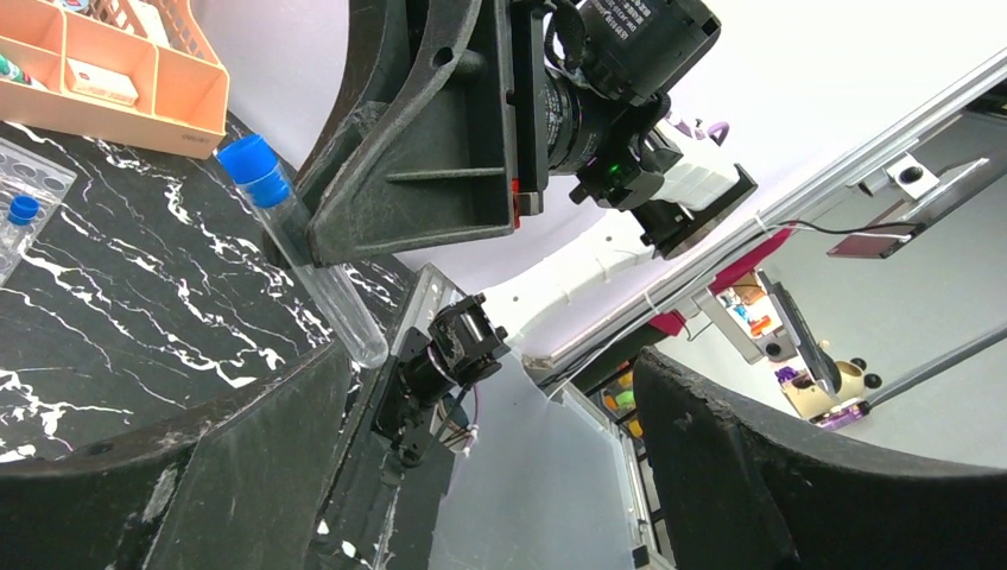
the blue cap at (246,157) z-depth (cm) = 12.8
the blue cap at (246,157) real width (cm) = 1.2
